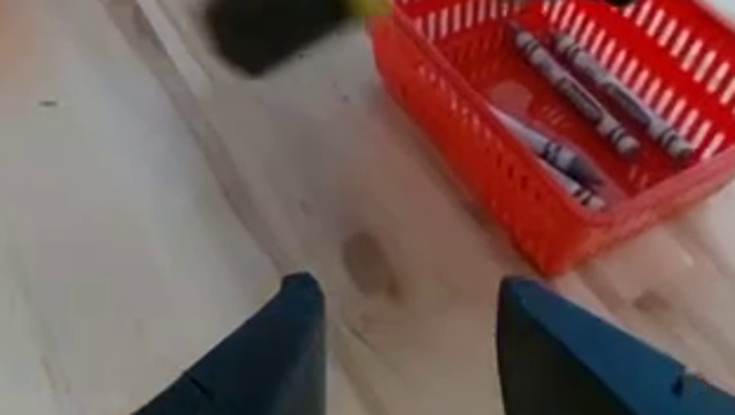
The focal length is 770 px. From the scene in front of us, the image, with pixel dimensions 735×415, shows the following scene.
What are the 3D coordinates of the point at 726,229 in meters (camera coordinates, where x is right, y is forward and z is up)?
(0.141, 0.301, -0.009)

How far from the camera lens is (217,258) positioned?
0.281 metres

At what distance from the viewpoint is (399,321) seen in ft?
0.883

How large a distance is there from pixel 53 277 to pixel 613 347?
0.776ft

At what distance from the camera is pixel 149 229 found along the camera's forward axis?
28.7cm

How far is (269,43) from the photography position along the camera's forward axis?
0.154 metres

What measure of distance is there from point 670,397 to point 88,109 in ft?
0.979

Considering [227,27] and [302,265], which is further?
[302,265]

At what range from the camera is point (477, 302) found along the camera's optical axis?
27.5cm

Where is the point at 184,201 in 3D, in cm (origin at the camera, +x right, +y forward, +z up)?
(-7.1, 29.6, 0.2)

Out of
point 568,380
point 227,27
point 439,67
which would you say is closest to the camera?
point 568,380

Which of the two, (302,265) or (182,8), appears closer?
(302,265)

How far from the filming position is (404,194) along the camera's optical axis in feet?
0.997

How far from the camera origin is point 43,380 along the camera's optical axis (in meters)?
0.249

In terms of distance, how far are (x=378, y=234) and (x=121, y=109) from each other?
0.126 m

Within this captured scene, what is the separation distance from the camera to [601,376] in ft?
0.244

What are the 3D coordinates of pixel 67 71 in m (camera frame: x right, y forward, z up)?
(-0.135, 0.336, 0.061)

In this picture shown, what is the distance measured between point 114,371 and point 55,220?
2.74 inches

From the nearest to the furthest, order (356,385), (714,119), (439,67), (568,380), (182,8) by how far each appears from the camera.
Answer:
(568,380) < (356,385) < (439,67) < (714,119) < (182,8)

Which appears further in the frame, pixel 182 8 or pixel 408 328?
pixel 182 8

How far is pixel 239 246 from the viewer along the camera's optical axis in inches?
11.21

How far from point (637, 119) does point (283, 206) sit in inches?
6.04

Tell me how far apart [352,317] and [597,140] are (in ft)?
0.438
